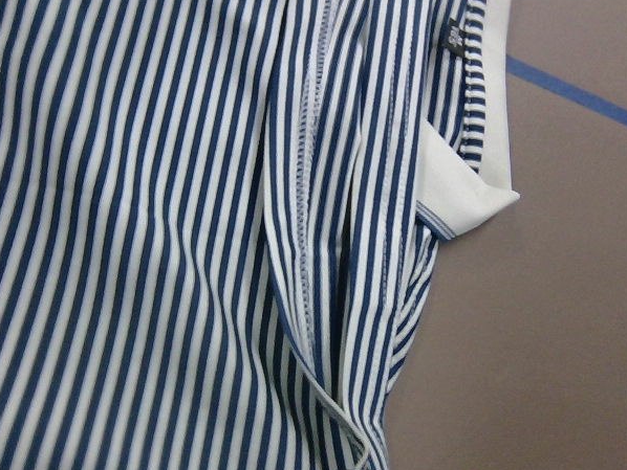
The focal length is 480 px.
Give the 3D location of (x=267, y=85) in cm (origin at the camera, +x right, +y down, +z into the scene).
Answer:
(-1.8, -6.1, 19.6)

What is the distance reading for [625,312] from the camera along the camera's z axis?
0.247 m

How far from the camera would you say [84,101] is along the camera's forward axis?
174mm

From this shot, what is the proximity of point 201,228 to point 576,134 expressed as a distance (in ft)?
0.673

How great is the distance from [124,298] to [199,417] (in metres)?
0.048

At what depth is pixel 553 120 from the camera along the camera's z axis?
0.256 metres

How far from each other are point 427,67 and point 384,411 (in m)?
0.157

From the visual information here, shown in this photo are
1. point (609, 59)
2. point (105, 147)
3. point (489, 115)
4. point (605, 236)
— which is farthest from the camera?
point (609, 59)

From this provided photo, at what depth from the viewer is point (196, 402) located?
0.541 feet

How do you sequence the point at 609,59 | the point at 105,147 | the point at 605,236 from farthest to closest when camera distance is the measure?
1. the point at 609,59
2. the point at 605,236
3. the point at 105,147

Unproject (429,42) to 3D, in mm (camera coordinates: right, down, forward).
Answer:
(56, -93, 234)

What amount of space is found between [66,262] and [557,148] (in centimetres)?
23.5

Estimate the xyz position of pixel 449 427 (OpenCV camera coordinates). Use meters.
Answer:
(0.057, 0.081, 0.203)

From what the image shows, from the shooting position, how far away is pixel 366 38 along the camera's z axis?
0.211 m

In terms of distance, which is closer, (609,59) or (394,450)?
(394,450)

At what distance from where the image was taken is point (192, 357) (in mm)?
166

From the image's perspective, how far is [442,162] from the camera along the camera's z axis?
0.214m

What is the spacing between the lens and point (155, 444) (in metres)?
0.159

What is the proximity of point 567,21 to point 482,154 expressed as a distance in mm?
116

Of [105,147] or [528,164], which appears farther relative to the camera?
[528,164]

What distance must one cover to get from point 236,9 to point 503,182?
142 millimetres

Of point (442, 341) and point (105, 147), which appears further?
point (442, 341)

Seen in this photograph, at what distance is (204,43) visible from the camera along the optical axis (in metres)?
0.194
